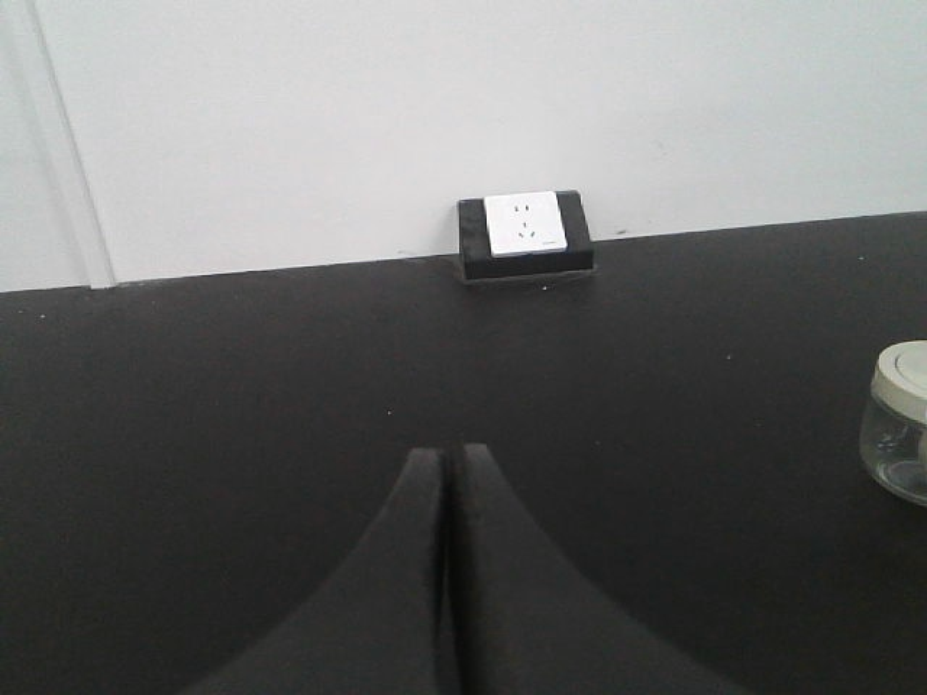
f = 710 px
[request] the jar near (892, 440) less than 60cm from the end effector fingertips
[reply] Yes
[request] In the direction the gripper is pointing, how far off is the lid near (900, 382)?
[reply] 26.4cm
[request] Determine the left-right offset of the lid near (900, 382) from the fingertips.
[reply] 26.4cm to the right
